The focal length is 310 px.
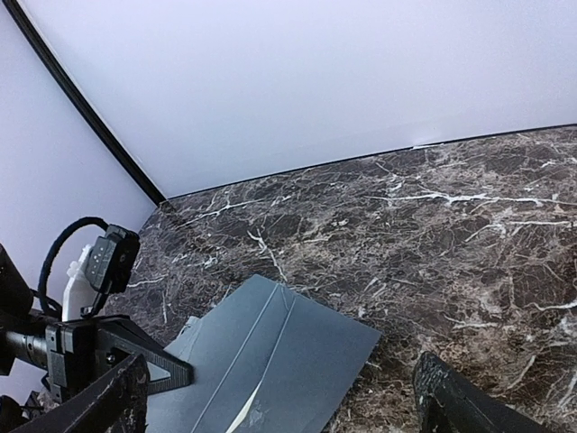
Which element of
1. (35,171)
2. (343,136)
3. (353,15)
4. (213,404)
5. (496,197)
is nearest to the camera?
(213,404)

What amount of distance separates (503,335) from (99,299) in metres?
0.38

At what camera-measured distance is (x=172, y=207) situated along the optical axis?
86.8 cm

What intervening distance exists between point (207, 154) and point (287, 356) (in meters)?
0.65

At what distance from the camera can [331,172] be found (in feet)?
1.95

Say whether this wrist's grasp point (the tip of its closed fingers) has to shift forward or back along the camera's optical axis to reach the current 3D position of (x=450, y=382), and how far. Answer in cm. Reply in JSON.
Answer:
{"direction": "back", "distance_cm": 2.3}

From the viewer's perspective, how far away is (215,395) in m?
0.20

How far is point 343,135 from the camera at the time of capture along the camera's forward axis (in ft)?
1.96

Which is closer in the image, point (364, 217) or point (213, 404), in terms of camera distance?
point (213, 404)

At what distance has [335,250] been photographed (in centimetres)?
44.4

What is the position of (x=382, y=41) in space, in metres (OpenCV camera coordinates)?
(0.170, -0.290, 0.436)

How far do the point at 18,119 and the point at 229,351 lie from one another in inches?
34.06

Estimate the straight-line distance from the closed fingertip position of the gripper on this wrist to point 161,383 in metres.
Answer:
0.15

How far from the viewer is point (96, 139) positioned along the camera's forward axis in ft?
2.69

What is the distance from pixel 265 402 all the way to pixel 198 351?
0.202 feet

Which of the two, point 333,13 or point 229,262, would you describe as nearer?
point 333,13

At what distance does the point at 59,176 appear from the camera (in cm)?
70.9

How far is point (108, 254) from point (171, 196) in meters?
0.79

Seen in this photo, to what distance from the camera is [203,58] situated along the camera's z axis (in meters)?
0.57

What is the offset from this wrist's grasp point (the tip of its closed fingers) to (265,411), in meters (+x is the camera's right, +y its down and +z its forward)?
(-0.011, 0.088, 0.100)

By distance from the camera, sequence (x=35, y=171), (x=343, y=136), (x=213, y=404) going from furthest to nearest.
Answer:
(x=35, y=171)
(x=343, y=136)
(x=213, y=404)

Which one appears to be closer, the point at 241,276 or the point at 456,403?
the point at 456,403

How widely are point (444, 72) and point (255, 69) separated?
0.35 metres

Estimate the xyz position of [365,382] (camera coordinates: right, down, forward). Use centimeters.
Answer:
(8.9, 17.2, 28.4)

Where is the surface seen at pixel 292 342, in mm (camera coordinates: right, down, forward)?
(9, 89, 209)

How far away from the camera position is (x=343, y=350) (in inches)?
8.05

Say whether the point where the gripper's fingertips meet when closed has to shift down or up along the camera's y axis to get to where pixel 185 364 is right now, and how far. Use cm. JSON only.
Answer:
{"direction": "down", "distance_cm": 5.7}
